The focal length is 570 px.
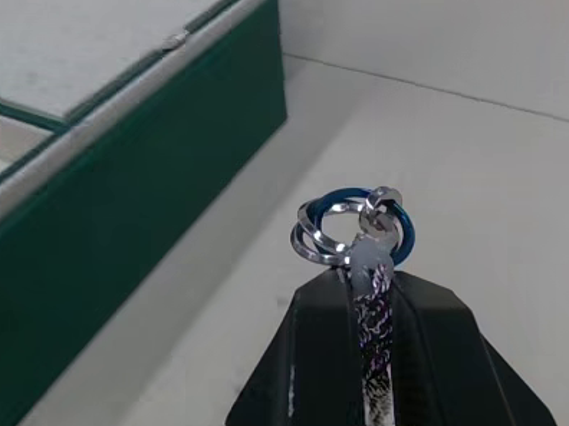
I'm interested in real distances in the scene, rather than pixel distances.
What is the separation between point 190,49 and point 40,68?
0.151ft

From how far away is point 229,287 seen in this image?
19.5 centimetres

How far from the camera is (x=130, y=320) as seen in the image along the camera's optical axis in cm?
18.7

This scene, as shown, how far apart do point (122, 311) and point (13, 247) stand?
0.180 ft

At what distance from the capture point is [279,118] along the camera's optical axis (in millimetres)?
254

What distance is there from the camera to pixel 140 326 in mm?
185

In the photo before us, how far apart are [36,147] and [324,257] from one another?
0.088 m

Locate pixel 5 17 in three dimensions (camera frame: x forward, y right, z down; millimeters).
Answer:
(208, -99, -69)

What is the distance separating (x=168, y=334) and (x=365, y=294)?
4.16 inches

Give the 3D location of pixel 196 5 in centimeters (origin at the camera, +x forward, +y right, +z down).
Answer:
(21.2, -3.2, -7.6)

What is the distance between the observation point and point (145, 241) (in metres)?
0.192

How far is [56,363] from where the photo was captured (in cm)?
16.9

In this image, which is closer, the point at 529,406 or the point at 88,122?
the point at 529,406

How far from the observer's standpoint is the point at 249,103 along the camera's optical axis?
227 mm

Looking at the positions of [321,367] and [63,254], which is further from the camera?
[63,254]

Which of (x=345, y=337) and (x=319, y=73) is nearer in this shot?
(x=345, y=337)

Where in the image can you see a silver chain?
(357, 225)

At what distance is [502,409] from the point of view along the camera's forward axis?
6.2cm
